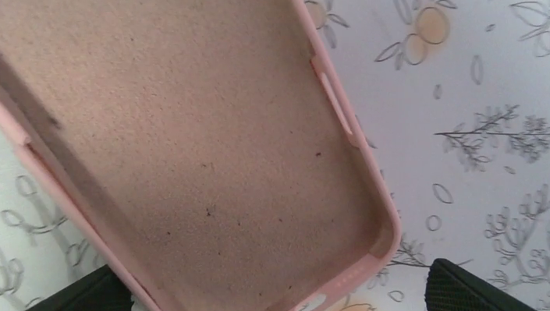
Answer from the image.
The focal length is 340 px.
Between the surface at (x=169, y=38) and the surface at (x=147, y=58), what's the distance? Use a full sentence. The surface at (x=169, y=38) and the surface at (x=147, y=58) are 0.8 centimetres apart.
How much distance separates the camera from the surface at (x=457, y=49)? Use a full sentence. From where the picture was taken, the surface at (x=457, y=49) is about 11.4 centimetres away.
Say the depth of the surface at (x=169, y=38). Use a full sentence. The camera depth at the surface at (x=169, y=38) is 9.0 centimetres.
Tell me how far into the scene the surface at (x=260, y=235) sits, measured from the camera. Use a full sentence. The estimated depth of the surface at (x=260, y=235) from the camera is 10.5 centimetres.
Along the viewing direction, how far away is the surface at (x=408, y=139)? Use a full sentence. From the lens, the surface at (x=408, y=139) is about 11.4 centimetres away.
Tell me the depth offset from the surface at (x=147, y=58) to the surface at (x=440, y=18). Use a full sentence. The distance from the camera to the surface at (x=440, y=18) exceeds that to the surface at (x=147, y=58) by 2.2 centimetres.
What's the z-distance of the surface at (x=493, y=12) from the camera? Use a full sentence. The camera is separated from the surface at (x=493, y=12) by 11.6 centimetres.
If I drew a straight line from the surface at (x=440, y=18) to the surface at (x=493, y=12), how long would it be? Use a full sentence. In the real scene, the surface at (x=440, y=18) and the surface at (x=493, y=12) are separated by 2.2 centimetres, point to point.
